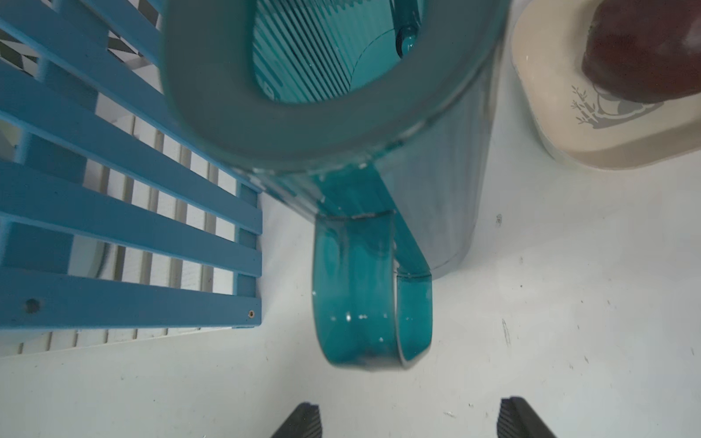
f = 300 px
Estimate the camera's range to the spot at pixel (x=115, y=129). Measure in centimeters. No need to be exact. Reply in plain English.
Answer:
Looks like 16 centimetres.
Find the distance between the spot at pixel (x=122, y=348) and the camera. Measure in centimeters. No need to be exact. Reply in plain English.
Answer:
Close to 28 centimetres.
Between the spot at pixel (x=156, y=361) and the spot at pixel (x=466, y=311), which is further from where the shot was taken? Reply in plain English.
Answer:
The spot at pixel (x=156, y=361) is the farther one.
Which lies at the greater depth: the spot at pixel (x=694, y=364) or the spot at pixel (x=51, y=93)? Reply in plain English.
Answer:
It would be the spot at pixel (x=694, y=364).
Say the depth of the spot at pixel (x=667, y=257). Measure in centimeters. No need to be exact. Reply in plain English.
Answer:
Looks like 18 centimetres.
